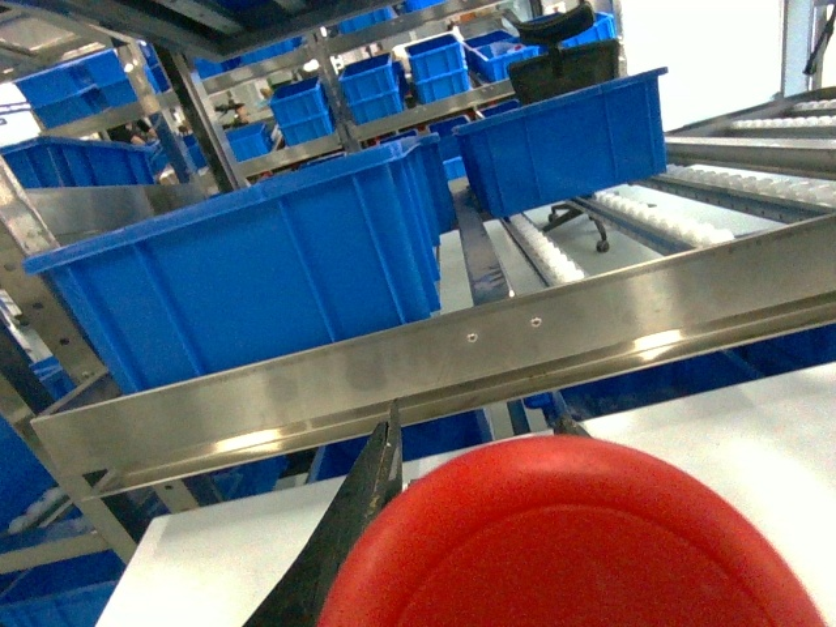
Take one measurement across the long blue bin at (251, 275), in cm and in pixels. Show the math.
True size ≈ 14.5 cm
Edges: (228, 194), (274, 356)
Apparent size = √((274 - 228)² + (356 - 194)²) = 168 px
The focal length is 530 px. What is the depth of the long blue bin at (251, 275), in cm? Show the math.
Depth = focal length × true size / apparent size = 530 × 14.5 / 168 = 45.7 cm
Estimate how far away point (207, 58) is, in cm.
106.5
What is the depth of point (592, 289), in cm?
45.0
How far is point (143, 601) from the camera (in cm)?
51.5
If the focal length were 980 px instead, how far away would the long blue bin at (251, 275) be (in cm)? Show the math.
Depth = focal length × true size / apparent size = 980 × 14.5 / 168 = 84.6 cm
